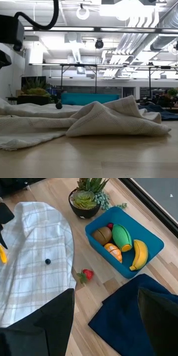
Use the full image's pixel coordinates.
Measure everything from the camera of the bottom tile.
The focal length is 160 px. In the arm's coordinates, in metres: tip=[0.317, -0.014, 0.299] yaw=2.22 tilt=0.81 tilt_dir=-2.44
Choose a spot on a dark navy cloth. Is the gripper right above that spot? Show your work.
Dark navy cloth: pixel (122, 311)
Going straight down, the gripper lands at: (104, 330)
Offset right in the picture ≈ 0.044 m
Offset up in the picture ≈ 0.043 m
Picture right, in the arm's axes = (cos(yaw), sin(yaw)) = (cos(2.22), sin(2.22)) = (-0.605, 0.797)
Picture up, in the arm's axes = (-sin(yaw), cos(yaw)) = (-0.797, -0.605)
Move = offset right * picture right + offset up * picture up = 0.044 * (-0.605, 0.797) + 0.043 * (-0.797, -0.605) = (-0.061, 0.009) m
Goal = tip + move = (0.317, -0.014) + (-0.061, 0.009) = (0.256, -0.005) m
Distance to move = sqrt((-0.061)^2 + 0.009^2) = 0.062 m
Lined up (within 0.02 m)? 0.062 >= 0.02, so no
